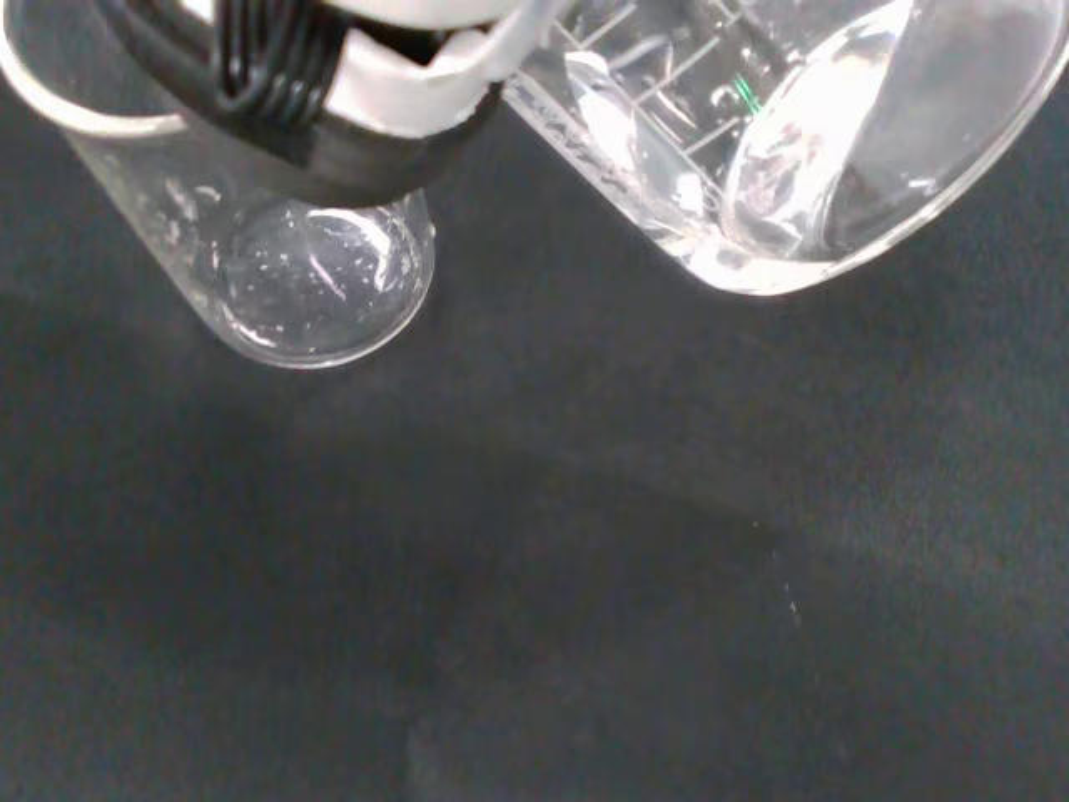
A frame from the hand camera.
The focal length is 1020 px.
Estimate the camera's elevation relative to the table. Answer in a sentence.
It's 22.8 cm up.
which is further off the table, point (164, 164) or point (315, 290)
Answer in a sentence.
It's point (164, 164).
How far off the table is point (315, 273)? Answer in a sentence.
Its height is 2.4 cm.
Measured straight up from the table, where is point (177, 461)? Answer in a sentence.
It's 0.0 cm up.
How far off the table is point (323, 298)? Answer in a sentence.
It's 1.6 cm up.
